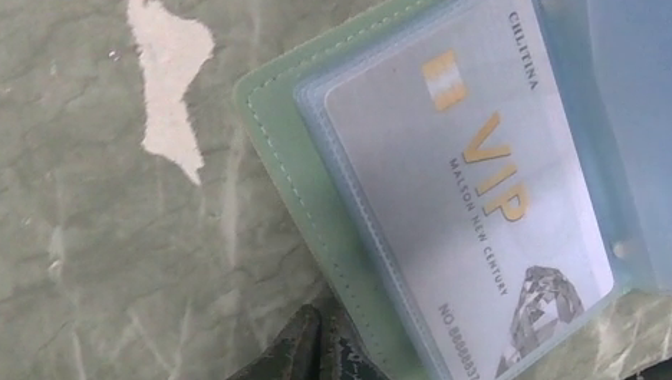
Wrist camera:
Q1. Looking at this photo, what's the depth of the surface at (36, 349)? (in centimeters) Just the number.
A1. 13.2

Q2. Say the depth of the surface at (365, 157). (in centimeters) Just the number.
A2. 13.5

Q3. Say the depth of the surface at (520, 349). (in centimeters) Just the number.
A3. 15.6

